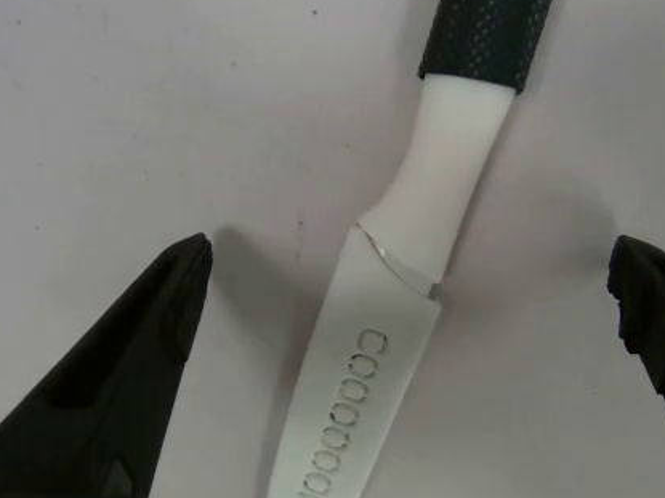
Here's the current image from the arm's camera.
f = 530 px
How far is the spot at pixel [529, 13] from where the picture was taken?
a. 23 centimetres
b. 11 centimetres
b
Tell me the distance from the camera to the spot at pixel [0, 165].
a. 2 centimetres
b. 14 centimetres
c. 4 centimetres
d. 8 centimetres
b
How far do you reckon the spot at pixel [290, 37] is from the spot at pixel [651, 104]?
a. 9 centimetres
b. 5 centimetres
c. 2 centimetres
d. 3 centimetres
a
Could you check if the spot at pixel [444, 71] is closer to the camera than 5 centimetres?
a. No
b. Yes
a
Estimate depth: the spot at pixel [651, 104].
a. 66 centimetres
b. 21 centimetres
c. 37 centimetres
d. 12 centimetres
d
